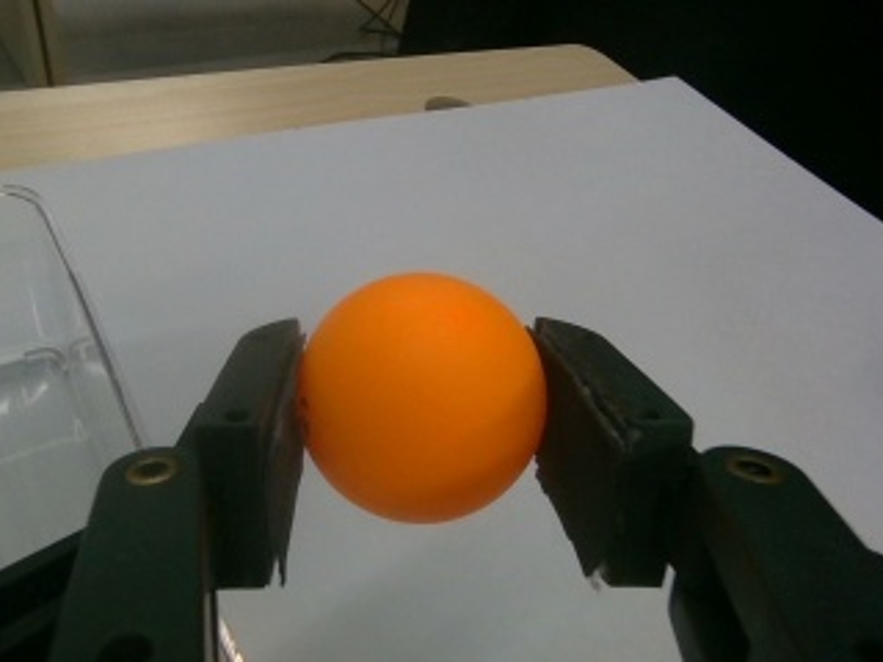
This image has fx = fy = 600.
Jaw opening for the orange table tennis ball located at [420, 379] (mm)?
I'd estimate 35 millimetres.
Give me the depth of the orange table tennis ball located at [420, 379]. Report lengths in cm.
Around 7.2 centimetres.
